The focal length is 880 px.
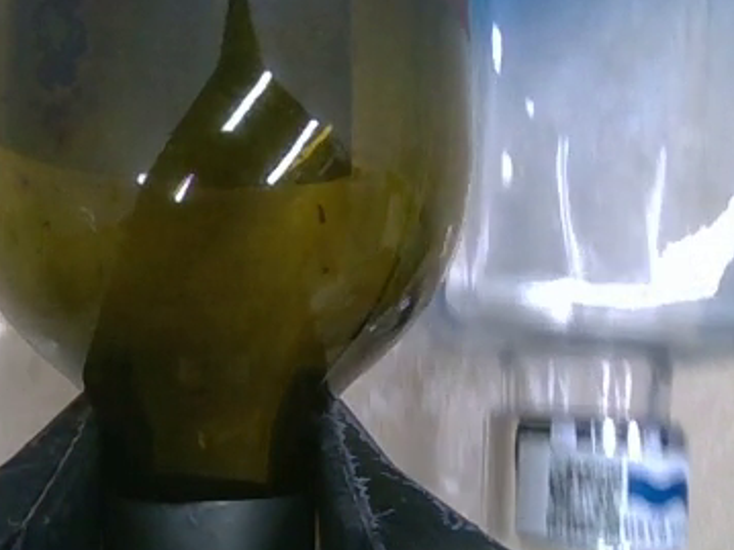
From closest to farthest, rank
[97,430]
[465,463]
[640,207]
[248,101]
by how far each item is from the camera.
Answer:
[248,101], [97,430], [465,463], [640,207]

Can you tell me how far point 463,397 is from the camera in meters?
0.212

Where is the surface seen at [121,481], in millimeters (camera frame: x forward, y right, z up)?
(114, -33, -27)

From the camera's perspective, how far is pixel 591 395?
0.225m

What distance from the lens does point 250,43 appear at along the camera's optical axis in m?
0.096

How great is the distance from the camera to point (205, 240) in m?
0.099

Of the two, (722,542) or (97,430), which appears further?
(722,542)

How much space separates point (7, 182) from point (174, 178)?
2.1cm

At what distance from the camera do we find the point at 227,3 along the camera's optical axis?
0.311 feet

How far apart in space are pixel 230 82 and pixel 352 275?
0.028 metres

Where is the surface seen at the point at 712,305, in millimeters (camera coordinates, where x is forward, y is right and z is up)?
(241, 89, -8)

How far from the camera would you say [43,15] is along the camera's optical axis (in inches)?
3.76

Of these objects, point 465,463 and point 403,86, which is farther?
point 465,463

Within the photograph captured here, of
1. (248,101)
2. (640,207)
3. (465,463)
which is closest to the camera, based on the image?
(248,101)

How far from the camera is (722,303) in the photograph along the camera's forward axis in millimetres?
242

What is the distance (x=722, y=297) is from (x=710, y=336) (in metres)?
0.011

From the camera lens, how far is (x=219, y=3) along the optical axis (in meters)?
0.094

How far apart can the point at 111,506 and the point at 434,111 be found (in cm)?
6.6

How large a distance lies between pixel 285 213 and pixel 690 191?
167 millimetres

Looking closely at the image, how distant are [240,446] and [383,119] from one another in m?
0.045

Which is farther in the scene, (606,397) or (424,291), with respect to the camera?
(606,397)

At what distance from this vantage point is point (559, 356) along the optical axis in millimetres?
223

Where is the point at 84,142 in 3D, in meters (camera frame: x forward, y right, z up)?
(0.095, -0.032, 0.015)
